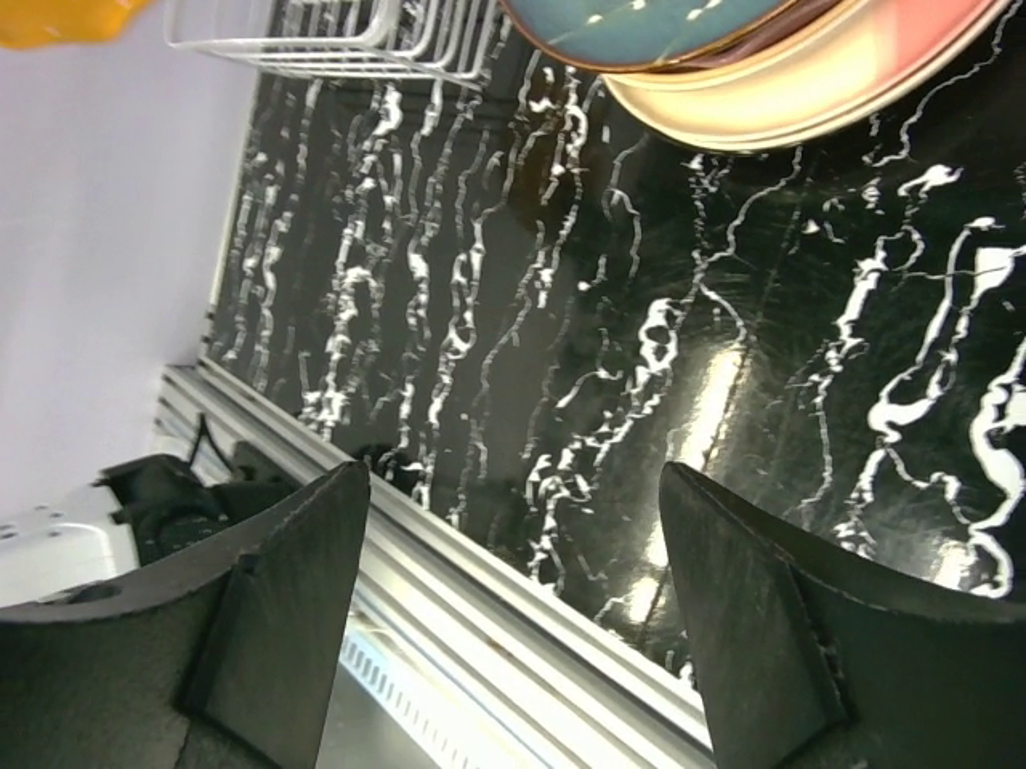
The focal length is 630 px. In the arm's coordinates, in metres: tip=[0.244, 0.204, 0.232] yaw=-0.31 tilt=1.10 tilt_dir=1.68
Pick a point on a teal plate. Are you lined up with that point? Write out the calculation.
Teal plate: at (603, 36)
Spot straight below the gripper: (786, 455)
Error right in the image ≈ -0.032 m
Error up in the image ≈ 0.180 m
Image right, in the arm's axes = (cos(yaw), sin(yaw)) = (cos(-0.31), sin(-0.31)) = (0.952, -0.305)
Image up, in the arm's axes = (-sin(yaw), cos(yaw)) = (0.305, 0.952)
Move = error right × image right + error up × image up = -0.032 × (0.952, -0.305) + 0.180 × (0.305, 0.952) = (0.024, 0.181) m
Goal = tip + move = (0.244, 0.204) + (0.024, 0.181) = (0.268, 0.385) m
Distance to move = √(0.024² + 0.181²) = 0.183 m
Lined up (within 0.02 m)? 0.183 ≥ 0.02, so no
